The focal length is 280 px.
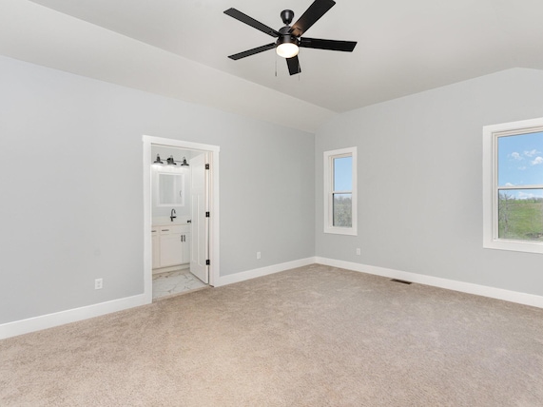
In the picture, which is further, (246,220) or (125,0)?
(246,220)

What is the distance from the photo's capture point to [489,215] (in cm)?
366

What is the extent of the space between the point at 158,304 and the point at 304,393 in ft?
8.00

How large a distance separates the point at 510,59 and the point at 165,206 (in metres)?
6.00

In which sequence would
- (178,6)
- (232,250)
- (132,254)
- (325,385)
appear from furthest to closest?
(232,250) → (132,254) → (178,6) → (325,385)

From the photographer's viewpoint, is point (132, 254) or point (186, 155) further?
point (186, 155)

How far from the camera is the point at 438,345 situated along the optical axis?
250 centimetres

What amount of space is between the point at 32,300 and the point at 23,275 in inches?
10.8

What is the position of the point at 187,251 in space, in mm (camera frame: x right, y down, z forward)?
(-1653, 955, 5707)

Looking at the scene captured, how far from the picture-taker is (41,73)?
3.08 meters

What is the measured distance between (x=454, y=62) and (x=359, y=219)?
2.76m

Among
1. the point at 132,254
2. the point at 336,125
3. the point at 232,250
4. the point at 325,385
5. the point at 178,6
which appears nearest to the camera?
the point at 325,385

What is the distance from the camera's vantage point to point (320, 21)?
2541 mm

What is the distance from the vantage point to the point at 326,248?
18.8ft

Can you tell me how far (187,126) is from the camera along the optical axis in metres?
4.14

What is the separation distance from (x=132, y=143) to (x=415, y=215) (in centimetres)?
422

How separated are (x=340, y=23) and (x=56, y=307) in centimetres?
407

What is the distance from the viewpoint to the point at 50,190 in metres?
3.13

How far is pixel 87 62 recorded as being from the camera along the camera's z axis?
3.12m

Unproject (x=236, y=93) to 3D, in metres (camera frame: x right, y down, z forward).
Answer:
(-0.51, -1.61, 4.17)

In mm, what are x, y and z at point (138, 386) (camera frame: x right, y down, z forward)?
(-948, 1309, 2067)

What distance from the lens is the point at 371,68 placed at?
3506mm
